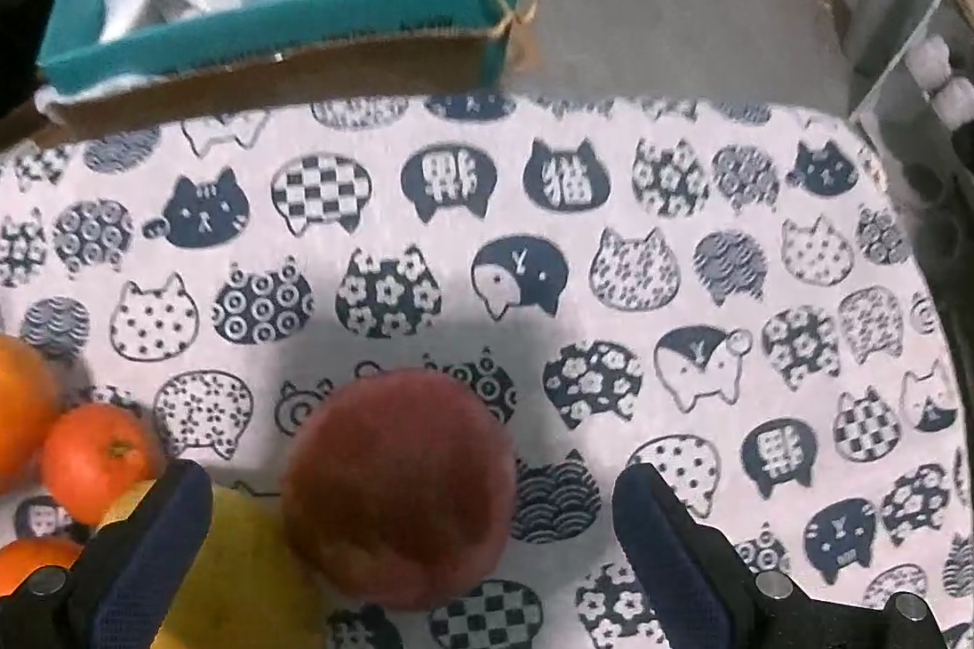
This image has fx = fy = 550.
With columns numbered from the right edge, is the column shift that would bring the yellow fruit near (246, 616) to the centre negative or positive? negative
Suppose the yellow fruit near (246, 616) is dragged straight away from the red apple. Which way does it move in the camera's view, right or left? left
If this photo were printed and then turned round through a full circle, which side would the cloth near (695, 291) be on, left or right? right
